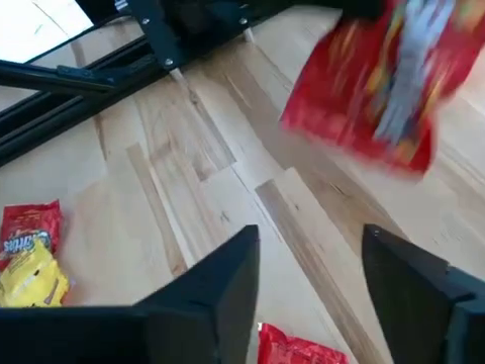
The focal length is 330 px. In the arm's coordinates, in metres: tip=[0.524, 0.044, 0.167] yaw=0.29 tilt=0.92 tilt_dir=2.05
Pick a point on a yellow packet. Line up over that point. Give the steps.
Yellow packet: at (31, 286)
Spot straight below the gripper: (350, 317)
Offset right in the image ≈ -0.287 m
Offset up in the image ≈ 0.031 m
Image right, in the arm's axes = (cos(yaw), sin(yaw)) = (cos(0.29), sin(0.29)) = (0.958, 0.286)
Image up, in the arm's axes = (-sin(yaw), cos(yaw)) = (-0.286, 0.958)
Move = offset right × image right + offset up × image up = -0.287 × (0.958, 0.286) + 0.031 × (-0.286, 0.958) = (-0.284, -0.052) m
New position = tip + move = (0.524, 0.044) + (-0.284, -0.052) = (0.240, -0.008) m
Length of the move = √((-0.284)² + (-0.052)²) = 0.289 m
Lined up to begin with (within 0.02 m)? 0.289 ≥ 0.02, so no
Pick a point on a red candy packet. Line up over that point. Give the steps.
Red candy packet: at (31, 221)
Spot straight below the gripper: (350, 317)
Offset right in the image ≈ -0.314 m
Offset up in the image ≈ 0.097 m
Image right, in the arm's axes = (cos(yaw), sin(yaw)) = (cos(0.29), sin(0.29)) = (0.958, 0.286)
Image up, in the arm's axes = (-sin(yaw), cos(yaw)) = (-0.286, 0.958)
Move = offset right × image right + offset up × image up = -0.314 × (0.958, 0.286) + 0.097 × (-0.286, 0.958) = (-0.329, 0.003) m
New position = tip + move = (0.524, 0.044) + (-0.329, 0.003) = (0.195, 0.047) m
Length of the move = √((-0.329)² + 0.003²) = 0.329 m
Lined up to begin with (within 0.02 m)? 0.329 ≥ 0.02, so no
